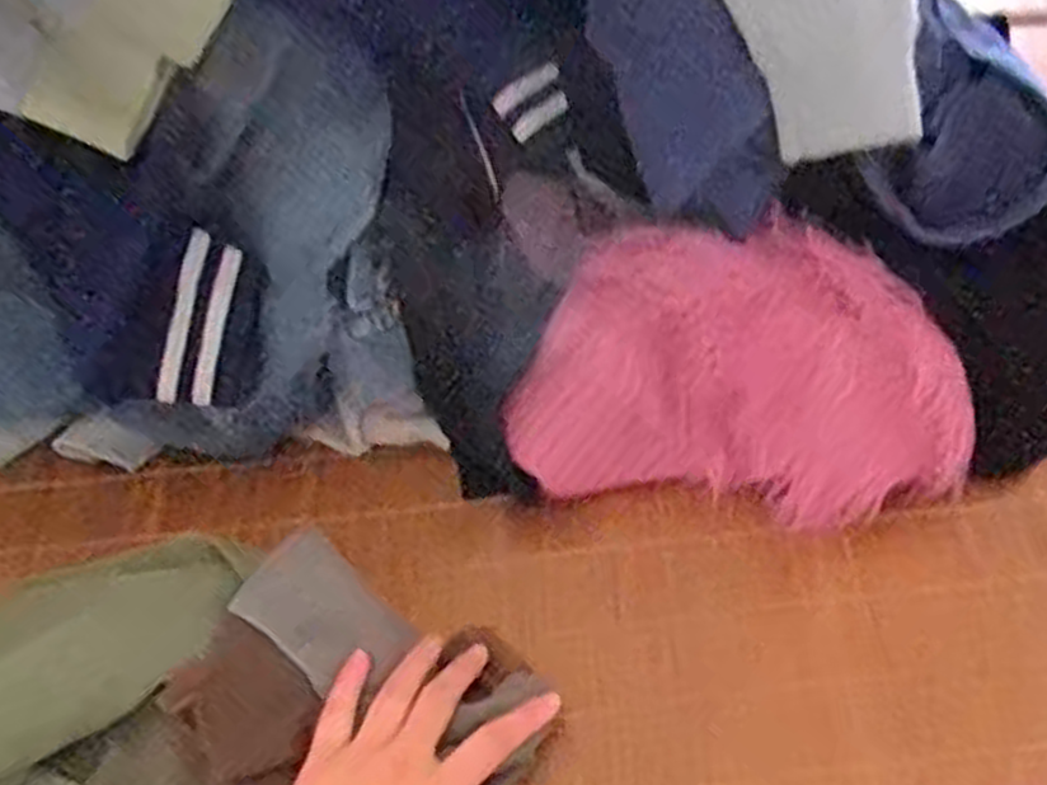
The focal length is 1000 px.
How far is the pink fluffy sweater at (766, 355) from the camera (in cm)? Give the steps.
Edge pixels: (507, 405), (974, 456)
Actual size ≈ 28.1 cm
Size in pixels = sqrt((974 - 507)^2 + (456 - 405)^2) = 470 px
Distance from the camera = focal length * actual size / size in pixels = 1000 * 28.1 / 470 = 59.8 cm
